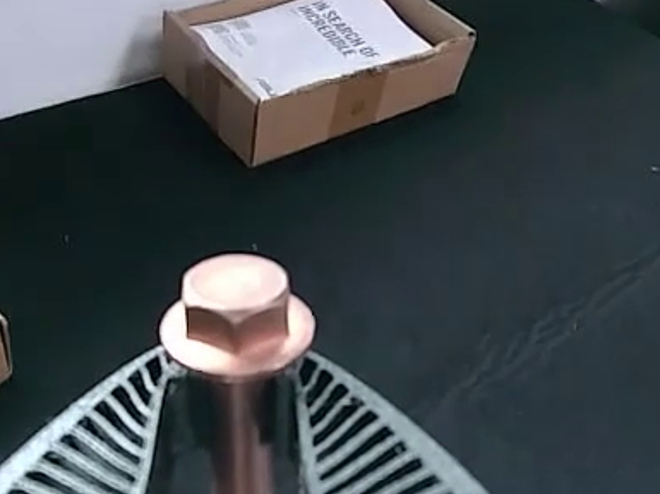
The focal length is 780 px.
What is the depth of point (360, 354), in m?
0.401
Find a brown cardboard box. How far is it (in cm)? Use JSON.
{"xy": [280, 126], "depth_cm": 46.7}
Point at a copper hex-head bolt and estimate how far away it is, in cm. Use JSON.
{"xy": [237, 328], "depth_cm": 11.3}
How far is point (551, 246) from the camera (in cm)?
48.5
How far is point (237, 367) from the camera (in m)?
0.113
